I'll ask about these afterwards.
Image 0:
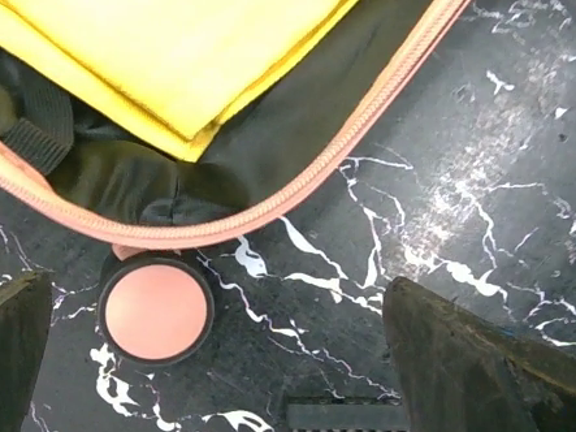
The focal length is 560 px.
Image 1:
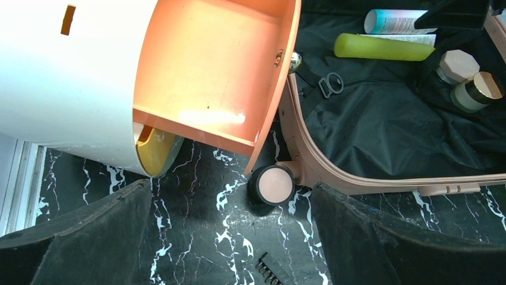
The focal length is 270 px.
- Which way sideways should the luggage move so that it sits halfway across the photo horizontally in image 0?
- right
